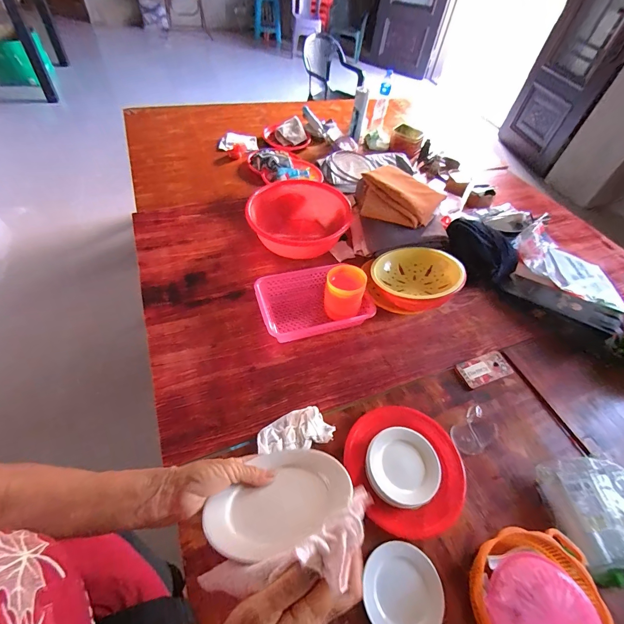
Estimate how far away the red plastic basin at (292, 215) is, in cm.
115.5
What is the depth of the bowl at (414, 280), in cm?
100.9
